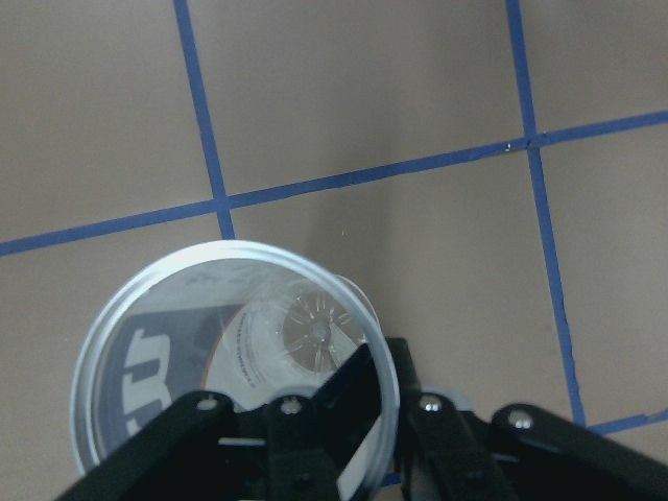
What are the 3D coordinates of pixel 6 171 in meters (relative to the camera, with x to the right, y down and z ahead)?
(-0.250, -0.058, 0.362)

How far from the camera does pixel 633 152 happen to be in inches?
14.98

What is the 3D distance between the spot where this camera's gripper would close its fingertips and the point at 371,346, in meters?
0.010

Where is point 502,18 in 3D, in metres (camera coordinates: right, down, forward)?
(0.122, -0.176, 0.371)

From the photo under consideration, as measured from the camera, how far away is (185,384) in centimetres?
22.4

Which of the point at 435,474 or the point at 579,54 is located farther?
the point at 579,54

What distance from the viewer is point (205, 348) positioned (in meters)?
0.245

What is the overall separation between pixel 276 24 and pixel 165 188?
14.8cm

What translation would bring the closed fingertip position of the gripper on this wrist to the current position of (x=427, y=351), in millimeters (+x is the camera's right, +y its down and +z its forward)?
(55, 41, 222)

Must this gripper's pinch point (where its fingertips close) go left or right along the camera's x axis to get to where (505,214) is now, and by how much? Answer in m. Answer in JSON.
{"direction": "right", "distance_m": 0.115}

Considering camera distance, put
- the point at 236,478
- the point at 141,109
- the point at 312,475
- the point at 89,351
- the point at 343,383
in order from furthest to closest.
the point at 141,109
the point at 89,351
the point at 343,383
the point at 236,478
the point at 312,475

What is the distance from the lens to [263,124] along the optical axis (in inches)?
14.47

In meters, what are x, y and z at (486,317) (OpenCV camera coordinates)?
(0.113, 0.054, 0.382)

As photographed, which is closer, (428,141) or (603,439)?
(603,439)

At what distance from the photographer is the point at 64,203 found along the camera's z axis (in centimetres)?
36.5

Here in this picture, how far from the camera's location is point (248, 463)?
10.2 centimetres

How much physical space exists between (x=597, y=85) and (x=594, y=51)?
2.6cm

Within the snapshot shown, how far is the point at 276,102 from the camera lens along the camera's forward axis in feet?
1.205

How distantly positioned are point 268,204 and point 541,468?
29.8cm

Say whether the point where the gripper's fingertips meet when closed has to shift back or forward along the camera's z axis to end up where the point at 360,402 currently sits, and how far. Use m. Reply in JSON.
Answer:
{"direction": "back", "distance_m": 0.024}

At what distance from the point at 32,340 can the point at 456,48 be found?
391 millimetres

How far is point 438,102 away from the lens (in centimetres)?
37.2

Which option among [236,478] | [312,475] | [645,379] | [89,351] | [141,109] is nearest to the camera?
[312,475]

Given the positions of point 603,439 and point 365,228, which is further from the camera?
point 365,228

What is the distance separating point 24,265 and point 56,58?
156mm

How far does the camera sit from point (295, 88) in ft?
1.205

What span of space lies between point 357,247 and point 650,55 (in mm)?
273
